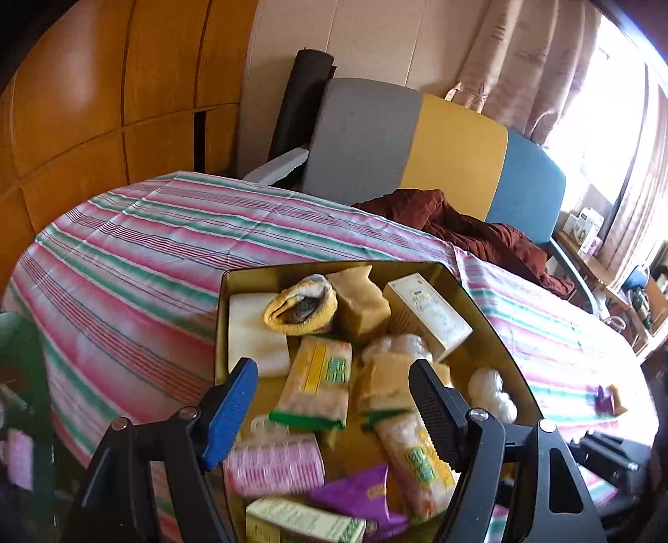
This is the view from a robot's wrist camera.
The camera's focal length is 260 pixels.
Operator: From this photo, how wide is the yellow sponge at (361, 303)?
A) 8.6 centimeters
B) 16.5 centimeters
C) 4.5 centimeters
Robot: C)
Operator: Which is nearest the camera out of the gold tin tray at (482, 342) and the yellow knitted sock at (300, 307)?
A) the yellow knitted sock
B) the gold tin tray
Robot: A)
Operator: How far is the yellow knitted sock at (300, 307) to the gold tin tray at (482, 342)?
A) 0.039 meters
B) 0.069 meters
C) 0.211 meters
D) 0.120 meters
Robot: C)
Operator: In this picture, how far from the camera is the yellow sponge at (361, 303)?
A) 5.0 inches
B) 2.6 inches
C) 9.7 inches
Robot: C)
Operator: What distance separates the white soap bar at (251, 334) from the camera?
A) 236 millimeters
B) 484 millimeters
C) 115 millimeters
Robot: A)
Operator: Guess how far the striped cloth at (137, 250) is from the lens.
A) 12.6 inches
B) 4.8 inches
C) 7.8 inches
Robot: A)
